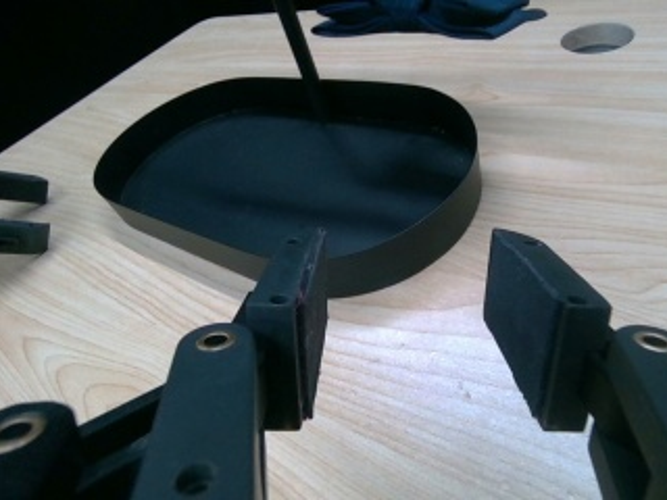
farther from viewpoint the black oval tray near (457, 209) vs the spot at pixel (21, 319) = The spot at pixel (21, 319).
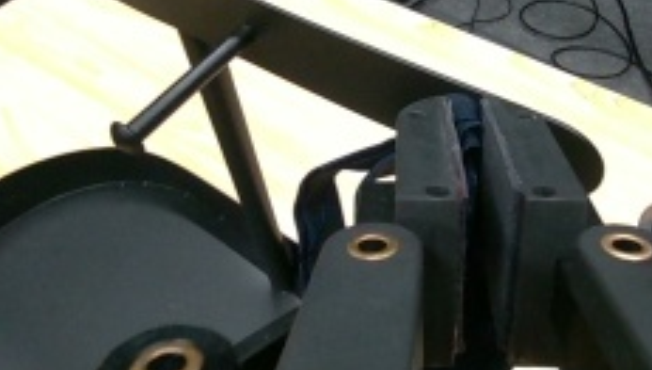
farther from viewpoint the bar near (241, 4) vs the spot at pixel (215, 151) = The spot at pixel (215, 151).
